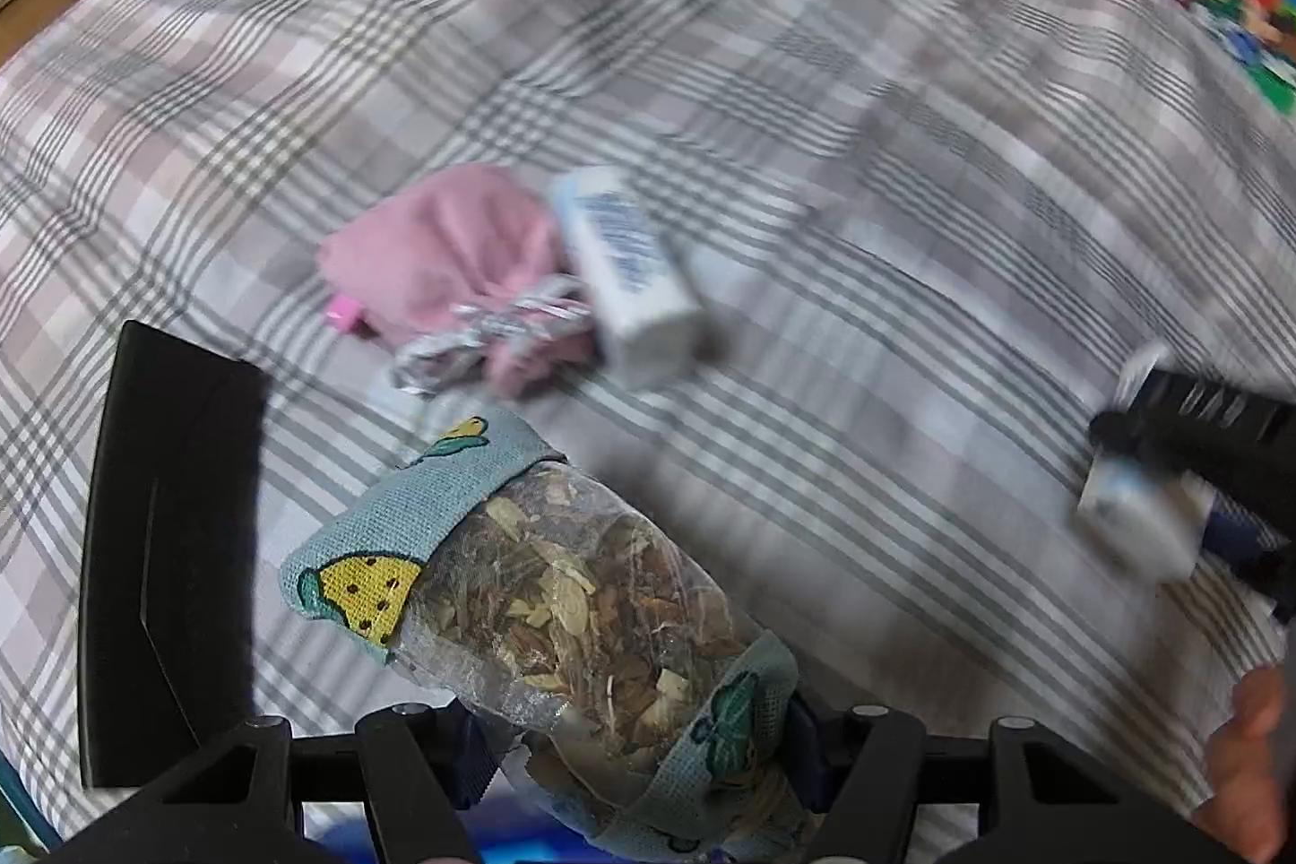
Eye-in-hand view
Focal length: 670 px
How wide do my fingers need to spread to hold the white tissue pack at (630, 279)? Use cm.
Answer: Approx. 3.4 centimetres
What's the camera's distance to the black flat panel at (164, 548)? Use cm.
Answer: Approx. 18.0 centimetres
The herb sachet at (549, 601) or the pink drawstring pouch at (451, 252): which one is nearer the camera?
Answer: The herb sachet
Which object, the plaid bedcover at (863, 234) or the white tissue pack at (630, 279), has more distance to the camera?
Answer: The plaid bedcover
